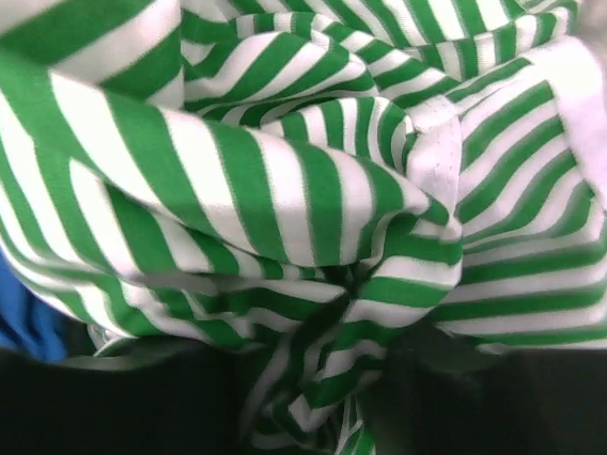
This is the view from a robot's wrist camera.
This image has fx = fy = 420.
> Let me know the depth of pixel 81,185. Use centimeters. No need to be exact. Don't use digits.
eight centimetres
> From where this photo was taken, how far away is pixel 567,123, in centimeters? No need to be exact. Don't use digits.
eleven centimetres
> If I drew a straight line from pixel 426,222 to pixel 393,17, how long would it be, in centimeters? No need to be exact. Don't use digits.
six centimetres
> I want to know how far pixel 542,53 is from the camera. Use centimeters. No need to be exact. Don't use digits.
eleven centimetres
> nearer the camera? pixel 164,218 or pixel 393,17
pixel 164,218
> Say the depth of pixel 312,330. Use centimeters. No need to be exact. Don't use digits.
ten centimetres
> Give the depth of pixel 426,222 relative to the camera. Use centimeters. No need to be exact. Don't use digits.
nine centimetres
